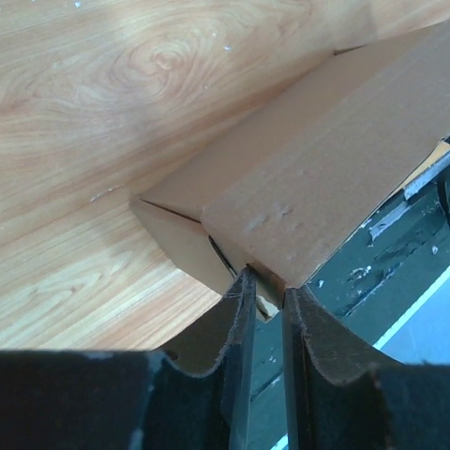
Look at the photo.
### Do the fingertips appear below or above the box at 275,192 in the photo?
In the photo, the fingertips are below the box at 275,192.

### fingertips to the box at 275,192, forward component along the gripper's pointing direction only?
That'd be 2.3 centimeters.

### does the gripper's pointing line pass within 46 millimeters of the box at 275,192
Yes.

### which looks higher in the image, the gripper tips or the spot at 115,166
The spot at 115,166 is higher in the image.

